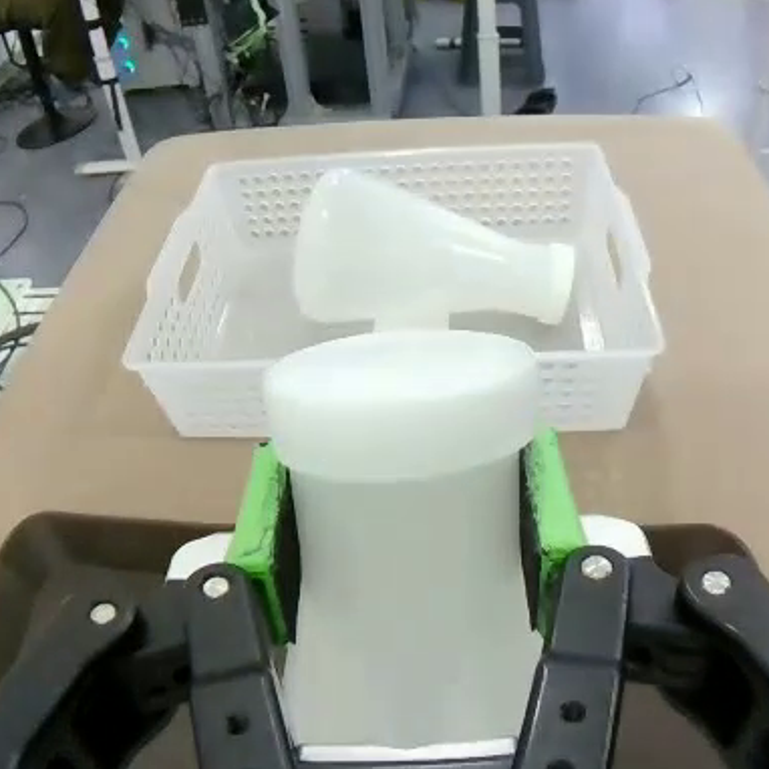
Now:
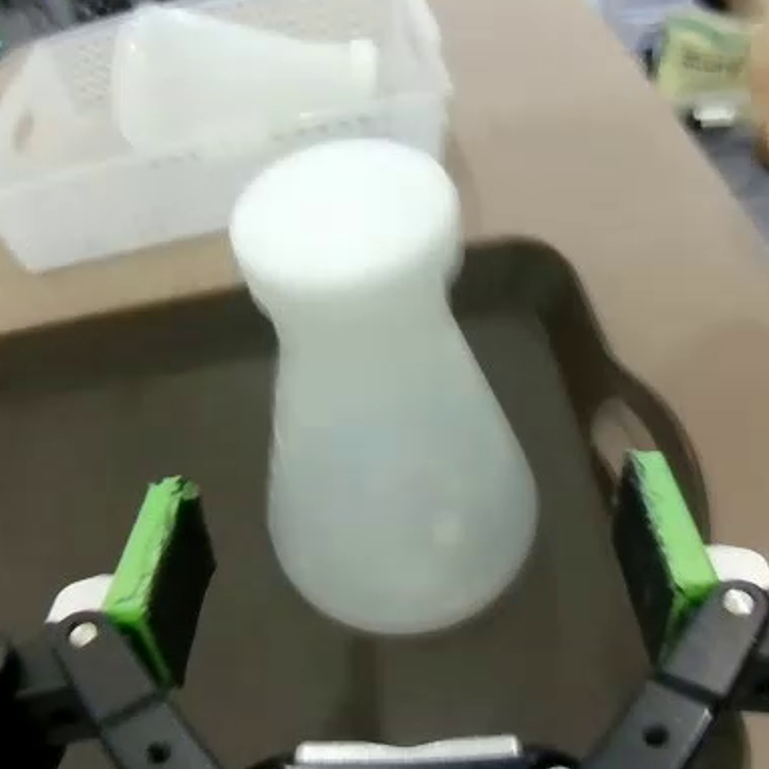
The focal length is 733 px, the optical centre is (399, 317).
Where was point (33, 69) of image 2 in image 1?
[204, 200]
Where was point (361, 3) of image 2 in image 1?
[559, 187]
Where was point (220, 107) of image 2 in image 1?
[406, 295]
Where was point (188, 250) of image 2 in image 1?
hidden
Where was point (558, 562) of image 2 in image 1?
out of view
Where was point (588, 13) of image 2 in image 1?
out of view
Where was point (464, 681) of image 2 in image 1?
out of view
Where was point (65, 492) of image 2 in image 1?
hidden
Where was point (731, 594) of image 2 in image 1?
on the gripper
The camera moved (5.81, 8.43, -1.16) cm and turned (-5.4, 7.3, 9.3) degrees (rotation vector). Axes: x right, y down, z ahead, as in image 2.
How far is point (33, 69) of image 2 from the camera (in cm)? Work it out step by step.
Match in image 1: (204, 200)
Lens distortion: too large to triangulate
Depth ~ 47.4 cm
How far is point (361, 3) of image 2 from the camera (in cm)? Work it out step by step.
Match in image 1: (559, 187)
Lens distortion: too large to triangulate
Depth ~ 51.7 cm
